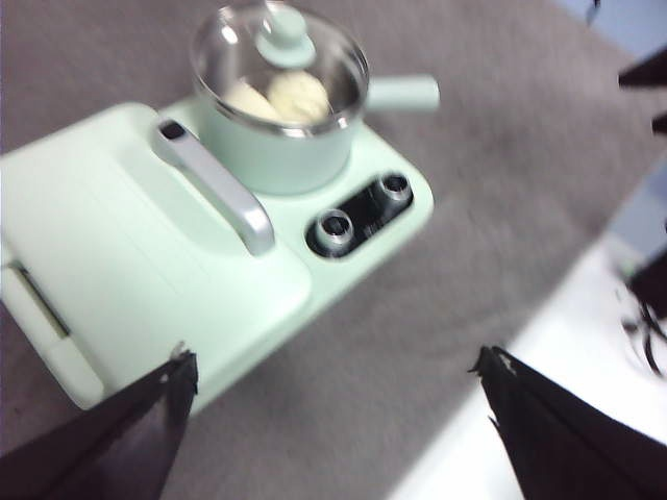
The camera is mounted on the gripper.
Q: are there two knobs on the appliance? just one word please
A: yes
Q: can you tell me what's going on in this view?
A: a mint green cooking appliance sits on a grey surface, with a closed flat lid on one side and a pot holding pale, rounded food on the other. two dark gripper fingers poke in from the bottom corners, and there's a white area off to the right.
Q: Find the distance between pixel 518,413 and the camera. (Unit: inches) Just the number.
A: 4.0
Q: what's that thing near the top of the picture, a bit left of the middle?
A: a pale green pot with a clear lid
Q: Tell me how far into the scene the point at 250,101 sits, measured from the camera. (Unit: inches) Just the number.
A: 16.3
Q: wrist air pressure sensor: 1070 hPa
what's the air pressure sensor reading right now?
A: 1070 hPa
